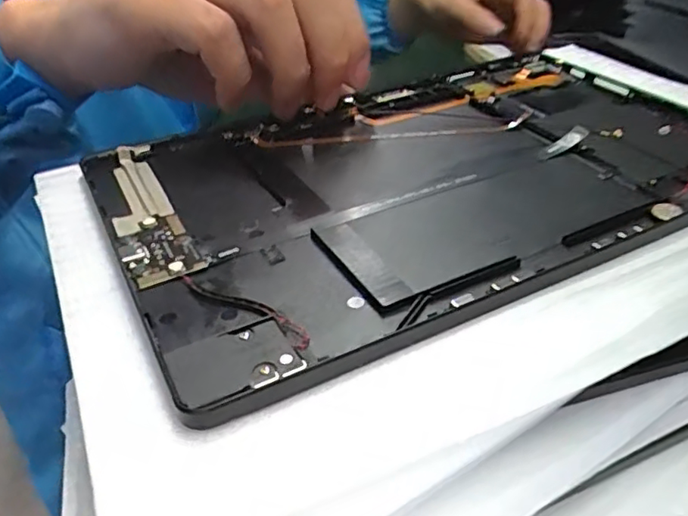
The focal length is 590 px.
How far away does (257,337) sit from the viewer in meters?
0.154

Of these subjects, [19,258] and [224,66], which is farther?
[19,258]

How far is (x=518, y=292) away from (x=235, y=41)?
0.144 meters

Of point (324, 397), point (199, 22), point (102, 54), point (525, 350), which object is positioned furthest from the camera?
point (102, 54)

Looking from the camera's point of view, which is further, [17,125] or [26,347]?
[26,347]

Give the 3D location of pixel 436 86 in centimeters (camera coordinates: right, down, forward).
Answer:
(4.4, -8.1, 28.2)

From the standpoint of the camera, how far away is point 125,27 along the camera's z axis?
0.234m

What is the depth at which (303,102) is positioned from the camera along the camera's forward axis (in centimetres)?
26.5

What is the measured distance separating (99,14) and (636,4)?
23.88 inches

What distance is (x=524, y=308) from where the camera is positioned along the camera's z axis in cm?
16.3

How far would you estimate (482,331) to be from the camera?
0.521ft

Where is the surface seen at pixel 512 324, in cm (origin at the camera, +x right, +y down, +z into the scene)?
(4.7, 1.8, 16.2)

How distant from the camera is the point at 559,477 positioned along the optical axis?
0.465 ft

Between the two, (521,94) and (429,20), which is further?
(429,20)

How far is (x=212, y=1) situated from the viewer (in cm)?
23.0

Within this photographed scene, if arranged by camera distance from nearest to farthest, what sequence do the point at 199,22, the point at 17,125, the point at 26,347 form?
the point at 199,22
the point at 17,125
the point at 26,347

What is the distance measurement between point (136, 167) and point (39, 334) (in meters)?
0.374

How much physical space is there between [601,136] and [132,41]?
0.188 m

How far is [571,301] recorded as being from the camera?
0.551 ft

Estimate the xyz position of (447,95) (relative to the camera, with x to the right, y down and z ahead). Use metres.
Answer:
(0.049, -0.076, 0.278)

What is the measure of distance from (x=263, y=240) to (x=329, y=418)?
7.2 cm

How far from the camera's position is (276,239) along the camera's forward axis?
0.194 m

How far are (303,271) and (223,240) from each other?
0.105 feet
